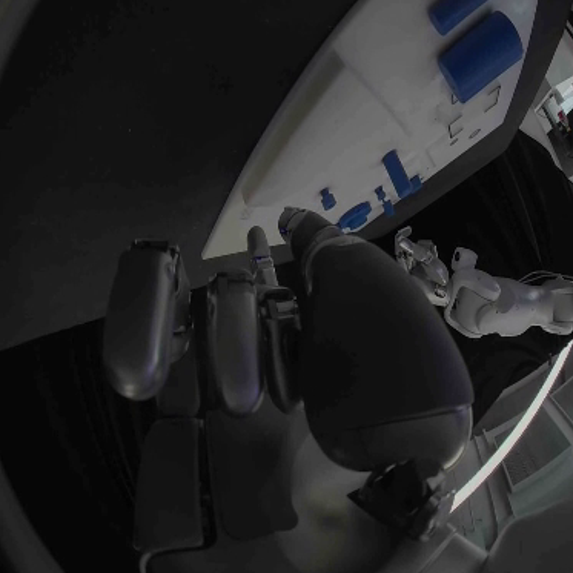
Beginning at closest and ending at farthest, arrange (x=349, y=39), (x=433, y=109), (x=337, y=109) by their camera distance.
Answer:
(x=349, y=39), (x=337, y=109), (x=433, y=109)

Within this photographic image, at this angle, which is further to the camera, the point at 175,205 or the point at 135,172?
the point at 175,205

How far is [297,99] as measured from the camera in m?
0.10

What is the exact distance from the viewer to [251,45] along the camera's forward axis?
6.8 centimetres

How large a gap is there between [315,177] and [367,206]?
196 mm

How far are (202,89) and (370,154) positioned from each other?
0.14m

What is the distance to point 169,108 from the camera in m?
0.08

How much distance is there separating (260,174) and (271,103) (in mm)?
38

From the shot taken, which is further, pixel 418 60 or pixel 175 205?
pixel 175 205

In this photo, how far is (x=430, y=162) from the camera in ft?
0.82

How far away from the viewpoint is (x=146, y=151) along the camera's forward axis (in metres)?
0.09

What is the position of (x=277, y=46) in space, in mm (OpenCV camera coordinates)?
(-7, -90, 72)

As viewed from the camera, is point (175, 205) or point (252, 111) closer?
point (252, 111)

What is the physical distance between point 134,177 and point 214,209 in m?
0.08

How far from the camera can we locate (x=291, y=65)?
83 mm

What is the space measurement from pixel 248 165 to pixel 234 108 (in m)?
0.04

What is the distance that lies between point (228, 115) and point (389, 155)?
5.77 inches

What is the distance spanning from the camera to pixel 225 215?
0.574ft

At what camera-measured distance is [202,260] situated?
246 millimetres

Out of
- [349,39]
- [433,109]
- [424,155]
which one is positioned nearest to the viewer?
[349,39]

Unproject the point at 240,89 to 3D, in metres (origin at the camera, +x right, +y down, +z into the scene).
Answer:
(-0.026, -0.081, 0.087)

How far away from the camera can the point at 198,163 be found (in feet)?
0.39

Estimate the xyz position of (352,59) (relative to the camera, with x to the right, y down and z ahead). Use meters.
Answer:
(0.033, -0.098, 0.080)
